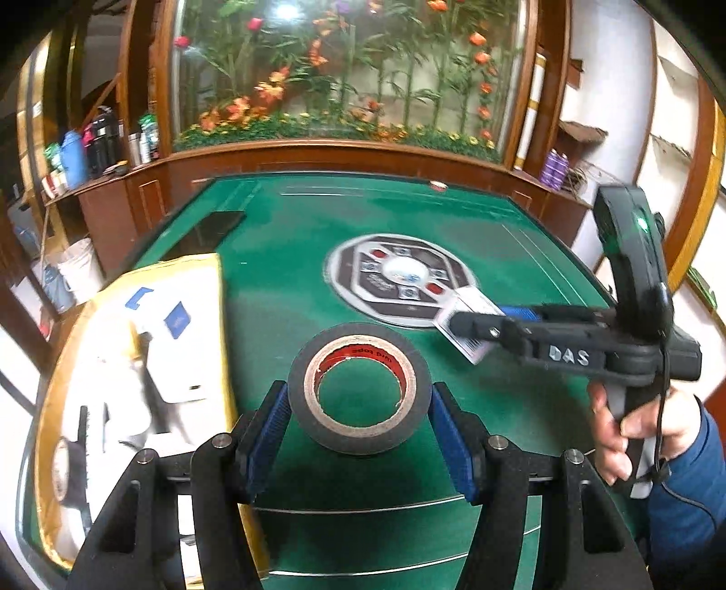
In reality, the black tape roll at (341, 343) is 2.2 inches wide.
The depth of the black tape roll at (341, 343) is 4.7 inches.
